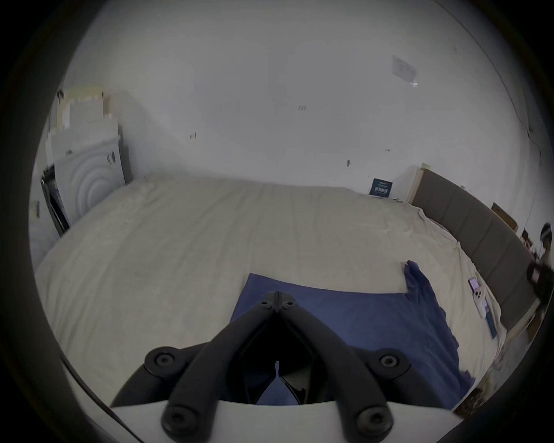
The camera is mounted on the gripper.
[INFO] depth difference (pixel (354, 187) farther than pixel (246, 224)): 0.480m
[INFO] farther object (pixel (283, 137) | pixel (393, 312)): pixel (283, 137)
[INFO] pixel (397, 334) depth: 0.246m
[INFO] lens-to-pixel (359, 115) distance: 0.766m
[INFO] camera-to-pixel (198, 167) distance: 0.951m
